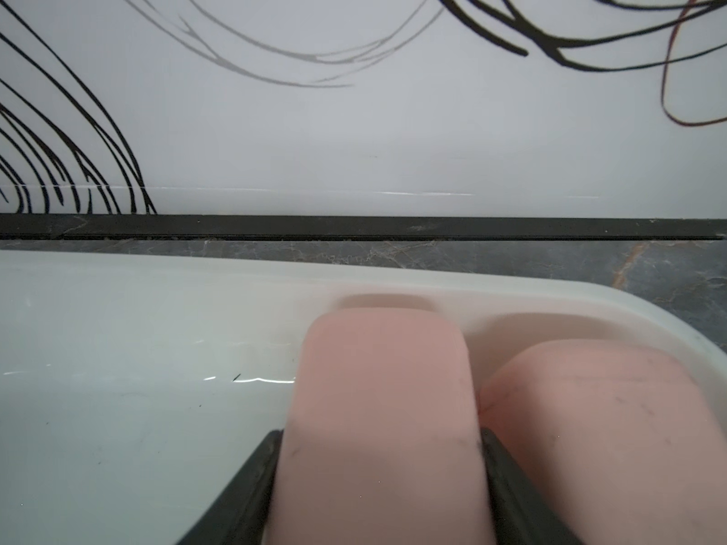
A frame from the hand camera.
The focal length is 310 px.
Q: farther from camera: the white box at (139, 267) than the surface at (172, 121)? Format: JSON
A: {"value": false}
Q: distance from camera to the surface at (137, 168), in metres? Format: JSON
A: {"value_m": 0.231}
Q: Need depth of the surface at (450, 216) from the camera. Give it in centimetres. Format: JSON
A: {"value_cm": 25.9}
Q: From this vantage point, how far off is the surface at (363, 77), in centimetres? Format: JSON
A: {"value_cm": 18.5}
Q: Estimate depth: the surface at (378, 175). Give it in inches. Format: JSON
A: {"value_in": 9.2}
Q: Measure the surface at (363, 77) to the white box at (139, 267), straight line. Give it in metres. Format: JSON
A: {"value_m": 0.153}
